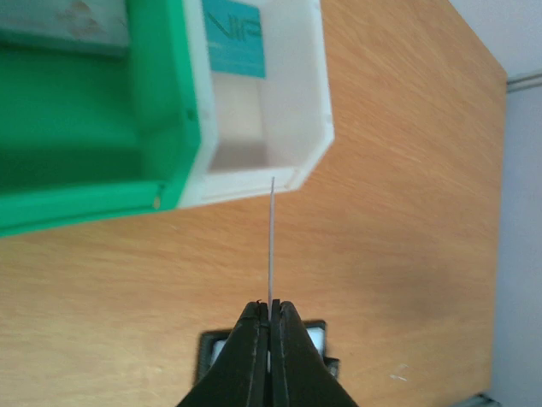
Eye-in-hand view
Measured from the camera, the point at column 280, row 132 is 0.304 m away.
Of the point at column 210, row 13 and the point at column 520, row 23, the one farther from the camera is the point at column 520, row 23.
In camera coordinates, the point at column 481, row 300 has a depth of 0.671 m.
